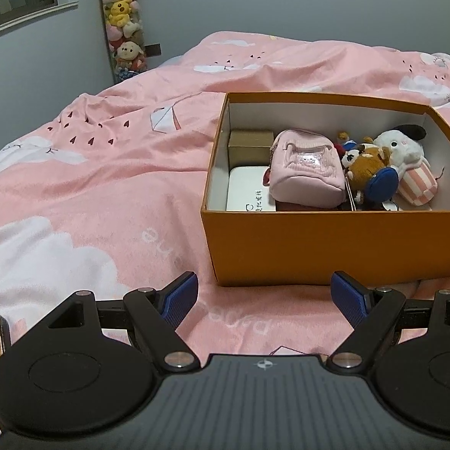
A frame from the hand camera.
I'm curious how wide the pink pouch at (x=306, y=174) is. That'd be about 8.7 cm.
Which lies at a shorter distance from the camera: the plush toy at (x=416, y=179) or the big orange box? Closer: the big orange box
